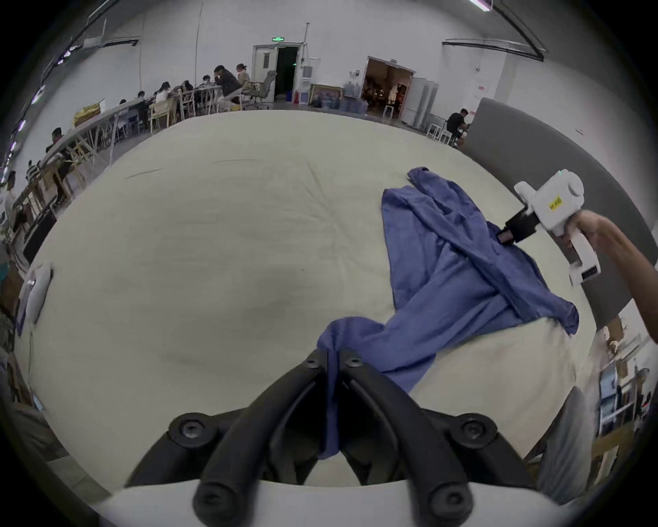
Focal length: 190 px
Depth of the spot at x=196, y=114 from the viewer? 319.8 cm.
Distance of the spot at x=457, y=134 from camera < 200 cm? No.
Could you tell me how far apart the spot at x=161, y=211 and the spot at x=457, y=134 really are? 588.2 cm.
